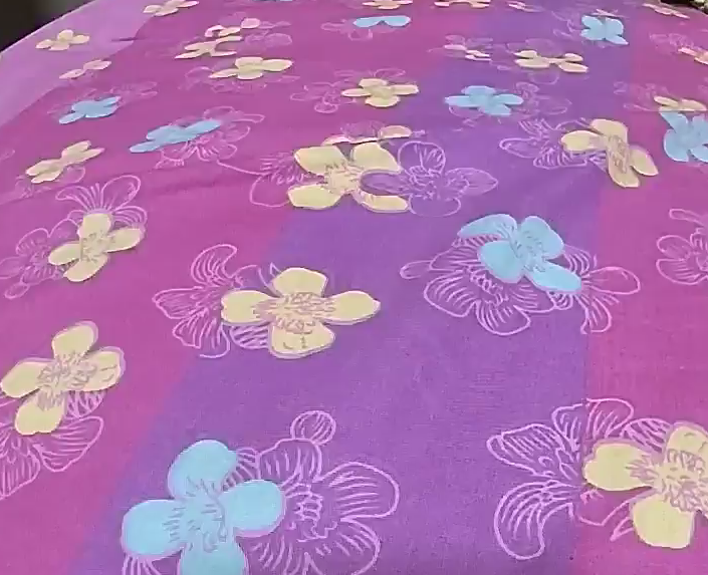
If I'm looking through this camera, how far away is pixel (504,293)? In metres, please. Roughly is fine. 0.18 meters.
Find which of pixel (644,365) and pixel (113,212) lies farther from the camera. Pixel (113,212).
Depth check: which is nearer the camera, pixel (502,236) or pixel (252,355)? Pixel (252,355).
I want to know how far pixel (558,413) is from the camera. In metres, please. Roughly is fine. 0.14 meters.
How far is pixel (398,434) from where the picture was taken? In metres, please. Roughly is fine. 0.14 meters.
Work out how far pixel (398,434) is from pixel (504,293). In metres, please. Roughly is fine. 0.06 meters.
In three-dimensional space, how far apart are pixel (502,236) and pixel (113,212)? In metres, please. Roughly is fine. 0.15 meters.
